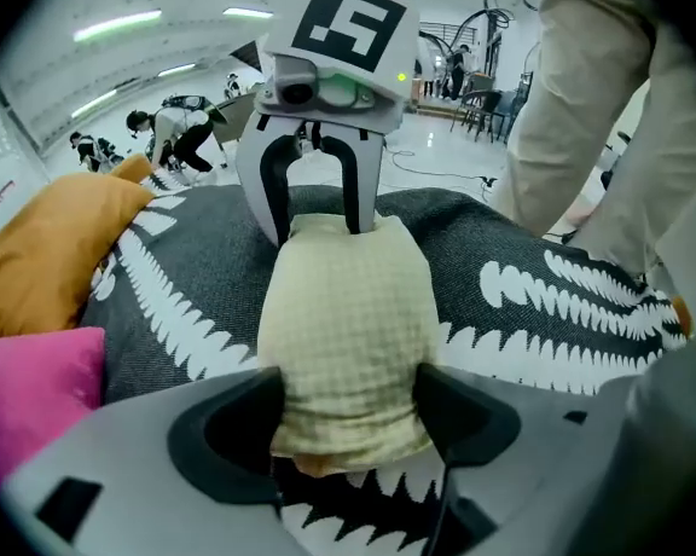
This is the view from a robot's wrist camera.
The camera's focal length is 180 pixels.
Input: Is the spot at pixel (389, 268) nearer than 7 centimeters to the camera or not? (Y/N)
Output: N.
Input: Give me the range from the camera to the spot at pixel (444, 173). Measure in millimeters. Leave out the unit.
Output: 1226
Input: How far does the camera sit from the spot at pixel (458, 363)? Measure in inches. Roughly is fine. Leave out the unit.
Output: 4
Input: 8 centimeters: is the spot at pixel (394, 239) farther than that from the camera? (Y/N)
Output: Y.
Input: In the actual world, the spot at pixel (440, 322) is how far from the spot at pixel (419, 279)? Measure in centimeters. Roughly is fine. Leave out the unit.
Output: 5
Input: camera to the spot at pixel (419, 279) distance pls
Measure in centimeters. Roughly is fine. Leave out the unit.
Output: 11
